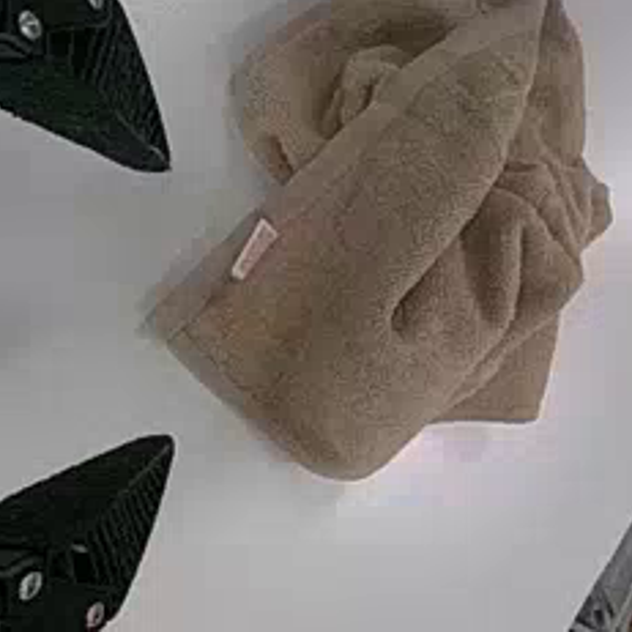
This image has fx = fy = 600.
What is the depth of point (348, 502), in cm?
31.9
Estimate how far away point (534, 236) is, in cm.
25.6
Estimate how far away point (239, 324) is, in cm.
26.7
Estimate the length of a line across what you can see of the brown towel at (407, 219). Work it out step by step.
Real span ≈ 15.3 cm
Opposite edges: (269, 172), (582, 279)
Apparent span = √((582 - 269)² + (279 - 172)²) = 331 px
